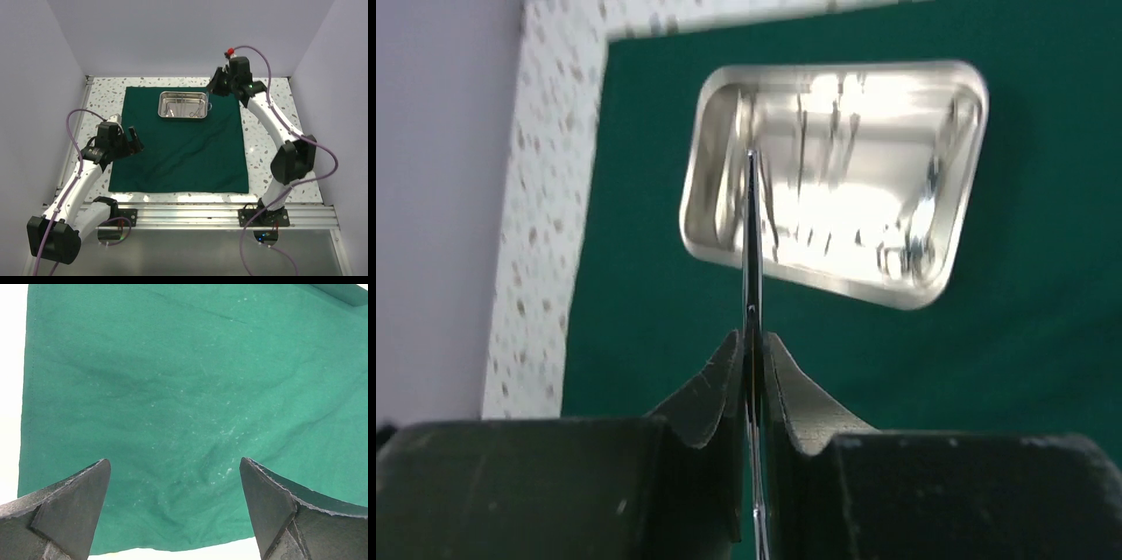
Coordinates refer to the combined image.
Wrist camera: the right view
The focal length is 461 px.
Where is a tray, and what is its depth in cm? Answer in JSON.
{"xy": [708, 233], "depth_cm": 44.4}
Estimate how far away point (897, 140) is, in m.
0.360
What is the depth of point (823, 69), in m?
0.352
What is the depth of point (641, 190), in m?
0.511
